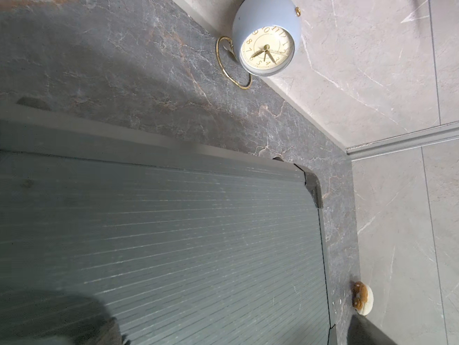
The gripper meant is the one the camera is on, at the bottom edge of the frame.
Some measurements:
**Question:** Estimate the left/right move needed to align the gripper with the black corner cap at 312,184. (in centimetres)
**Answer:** 8.7 centimetres right

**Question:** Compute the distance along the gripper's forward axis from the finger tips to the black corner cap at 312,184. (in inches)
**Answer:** 6.8 inches

